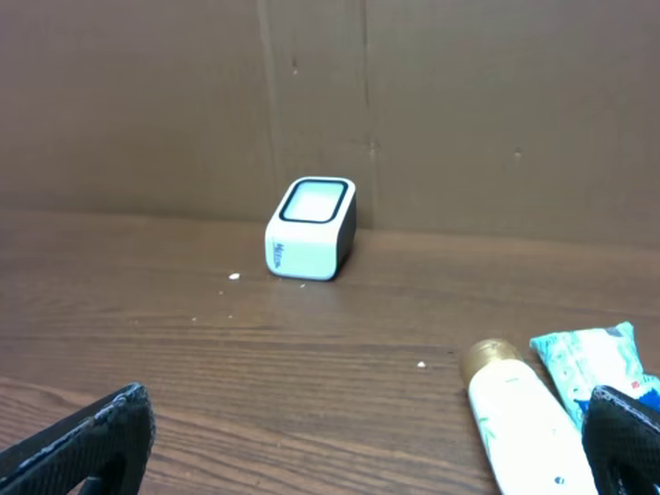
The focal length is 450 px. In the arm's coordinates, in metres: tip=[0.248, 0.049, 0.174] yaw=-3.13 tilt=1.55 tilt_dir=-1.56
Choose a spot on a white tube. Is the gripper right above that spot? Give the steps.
White tube: pixel (530, 435)
Spot straight below the gripper: below the image
Offset right in the image ≈ 0.090 m
Offset up in the image ≈ 0.116 m
Image right, in the arm's axes = (cos(yaw), sin(yaw)) = (cos(-3.13), sin(-3.13)) = (-1.000, -0.012)
Image up, in the arm's axes = (-sin(yaw), cos(yaw)) = (0.012, -1.000)
Move = offset right × image right + offset up × image up = 0.090 × (-1.000, -0.012) + 0.116 × (0.012, -1.000) = (-0.089, -0.117) m
Goal = tip + move = (0.248, 0.049) + (-0.089, -0.117) = (0.159, -0.068) m
Distance to move = √((-0.089)² + (-0.117)²) = 0.147 m
Lined up (within 0.02 m)? 0.147 ≥ 0.02, so no
